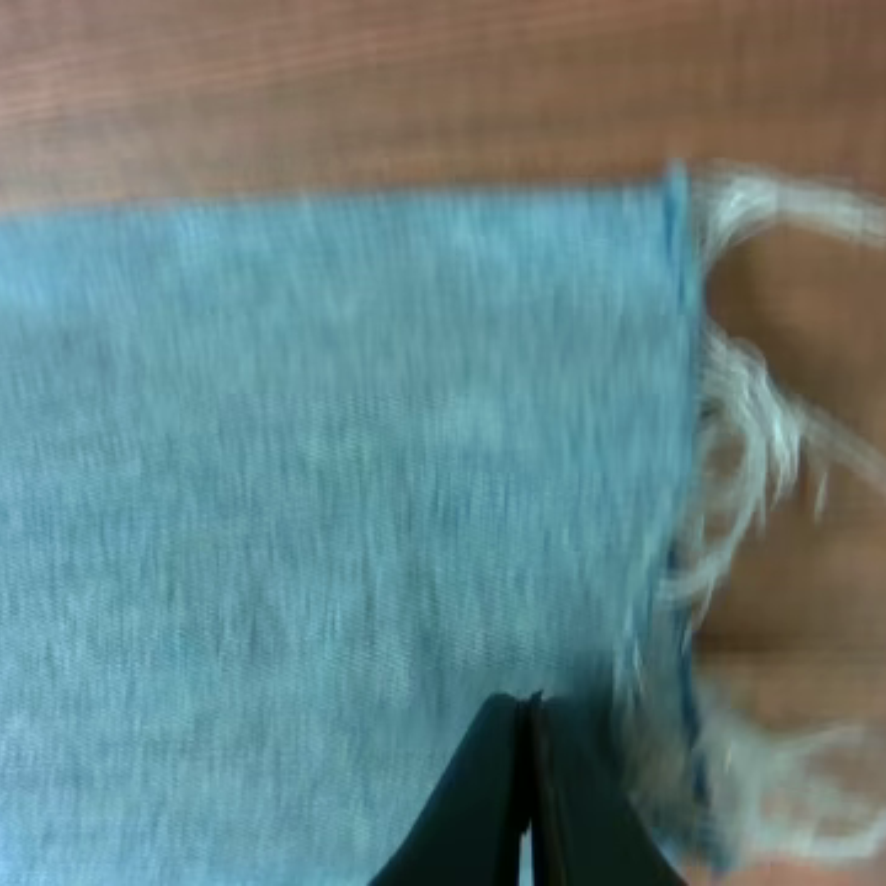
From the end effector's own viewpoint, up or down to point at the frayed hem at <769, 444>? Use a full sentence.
Pointing the TCP at the frayed hem at <769, 444> means moving it in the image up.
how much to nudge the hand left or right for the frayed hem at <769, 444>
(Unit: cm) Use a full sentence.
To line the gripper up with the frayed hem at <769, 444>, it needs to move 3.6 cm to the right.
